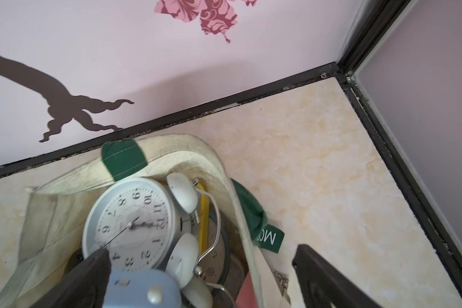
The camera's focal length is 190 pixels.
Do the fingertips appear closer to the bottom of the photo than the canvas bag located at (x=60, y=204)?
yes
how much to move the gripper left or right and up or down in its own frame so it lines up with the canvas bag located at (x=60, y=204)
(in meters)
left 0.158, then down 0.057
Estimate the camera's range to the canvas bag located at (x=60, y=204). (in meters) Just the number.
0.211
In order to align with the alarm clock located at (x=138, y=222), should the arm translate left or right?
left
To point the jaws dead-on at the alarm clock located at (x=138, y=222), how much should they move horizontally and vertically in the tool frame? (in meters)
left 0.073, then down 0.076
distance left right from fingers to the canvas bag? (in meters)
left 0.158
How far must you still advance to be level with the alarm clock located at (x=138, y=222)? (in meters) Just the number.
0.094
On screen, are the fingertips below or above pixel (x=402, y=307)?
above
